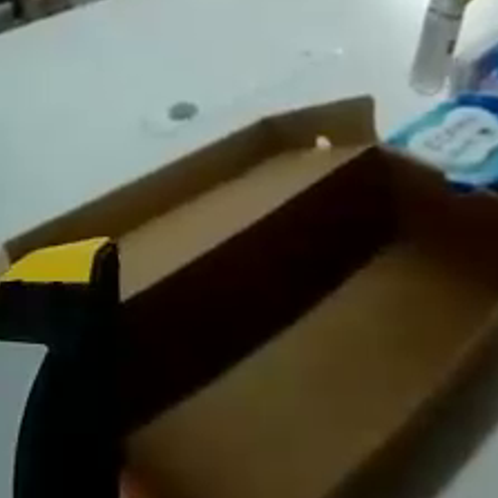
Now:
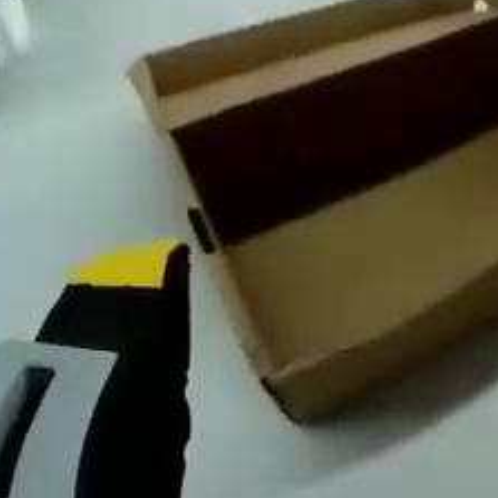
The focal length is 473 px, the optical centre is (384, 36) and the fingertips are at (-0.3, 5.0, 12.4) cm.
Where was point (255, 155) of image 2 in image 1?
[125, 355]
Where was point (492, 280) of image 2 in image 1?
[396, 440]
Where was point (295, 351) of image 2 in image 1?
out of view
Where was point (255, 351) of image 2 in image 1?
out of view
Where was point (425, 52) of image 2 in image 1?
[275, 218]
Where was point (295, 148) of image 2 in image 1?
[162, 341]
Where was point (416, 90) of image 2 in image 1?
[268, 260]
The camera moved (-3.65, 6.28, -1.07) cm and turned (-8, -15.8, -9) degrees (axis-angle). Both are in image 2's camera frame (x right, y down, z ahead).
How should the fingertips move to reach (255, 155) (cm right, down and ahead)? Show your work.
Match in image 1: (125, 355)
Lens distortion: too large to triangulate
Depth ≈ 27.4 cm
Right of the camera ≈ -7.8 cm
Down from the camera ≈ 7.3 cm
Offset = (right, down, depth) − fingertips = (-7.8, 7.3, 27.4) − (-0.3, 5.0, 12.4) = (-7.5, 2.3, 15.0) cm
If I closed now, would that point be between the fingertips? no
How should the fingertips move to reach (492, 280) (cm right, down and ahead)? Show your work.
Match in image 1: (396, 440)
Lens distortion: too large to triangulate
Depth ≈ 18.0 cm
Right of the camera ≈ 4.7 cm
Down from the camera ≈ 10.5 cm
Offset = (right, down, depth) − fingertips = (4.7, 10.5, 18.0) − (-0.3, 5.0, 12.4) = (5.0, 5.5, 5.6) cm
If I closed now, would that point be between the fingertips? no
